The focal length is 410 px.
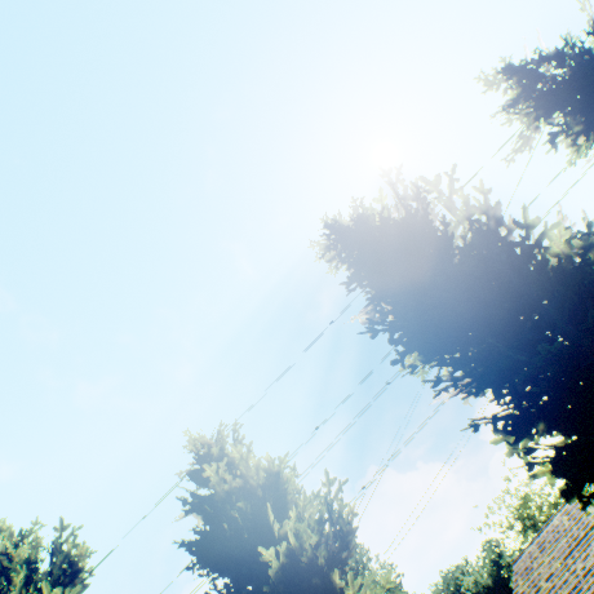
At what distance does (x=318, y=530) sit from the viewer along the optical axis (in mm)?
5847

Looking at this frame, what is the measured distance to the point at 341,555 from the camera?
6.47 metres

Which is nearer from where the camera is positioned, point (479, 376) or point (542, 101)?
point (479, 376)

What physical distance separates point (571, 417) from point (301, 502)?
4.33 m

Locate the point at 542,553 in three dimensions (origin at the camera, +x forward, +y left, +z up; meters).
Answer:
(23.00, -14.40, -15.01)

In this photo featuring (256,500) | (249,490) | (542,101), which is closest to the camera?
(256,500)

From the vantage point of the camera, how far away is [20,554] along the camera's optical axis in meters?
8.98

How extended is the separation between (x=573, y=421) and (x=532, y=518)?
73920mm

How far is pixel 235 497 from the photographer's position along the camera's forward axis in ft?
23.2

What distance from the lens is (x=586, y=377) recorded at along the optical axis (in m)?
5.13

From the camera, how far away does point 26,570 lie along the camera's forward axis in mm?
8159

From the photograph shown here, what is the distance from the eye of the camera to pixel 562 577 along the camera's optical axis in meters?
20.7

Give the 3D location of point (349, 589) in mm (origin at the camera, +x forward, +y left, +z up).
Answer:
(4937, -663, -3687)

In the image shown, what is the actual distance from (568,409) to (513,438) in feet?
3.42

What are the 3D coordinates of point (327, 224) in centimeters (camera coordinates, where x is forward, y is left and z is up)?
(1026, -75, 175)

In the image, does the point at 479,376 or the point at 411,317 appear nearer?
the point at 479,376

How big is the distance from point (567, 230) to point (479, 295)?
148 centimetres

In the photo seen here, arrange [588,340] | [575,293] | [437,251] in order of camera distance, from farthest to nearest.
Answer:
1. [437,251]
2. [575,293]
3. [588,340]

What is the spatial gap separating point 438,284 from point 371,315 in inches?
87.1

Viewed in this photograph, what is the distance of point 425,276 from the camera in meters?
6.75

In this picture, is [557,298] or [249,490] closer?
[557,298]

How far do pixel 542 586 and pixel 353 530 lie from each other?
74.2 feet

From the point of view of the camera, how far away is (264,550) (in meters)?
5.31
